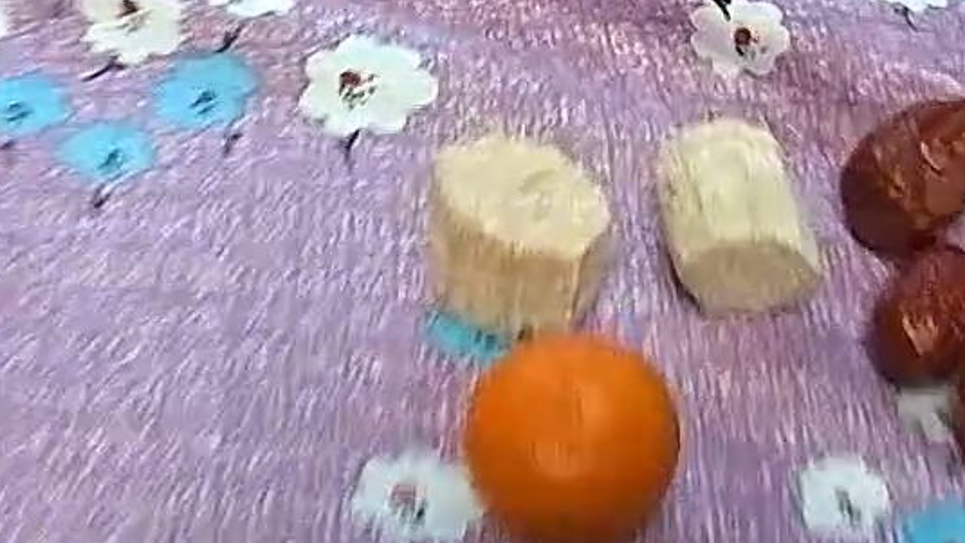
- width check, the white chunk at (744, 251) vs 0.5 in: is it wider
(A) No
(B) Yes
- (B) Yes
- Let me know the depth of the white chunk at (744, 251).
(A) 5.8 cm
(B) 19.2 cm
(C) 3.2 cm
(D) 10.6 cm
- (B) 19.2 cm
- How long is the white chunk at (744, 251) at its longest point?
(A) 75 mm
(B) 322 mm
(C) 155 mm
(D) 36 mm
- (D) 36 mm
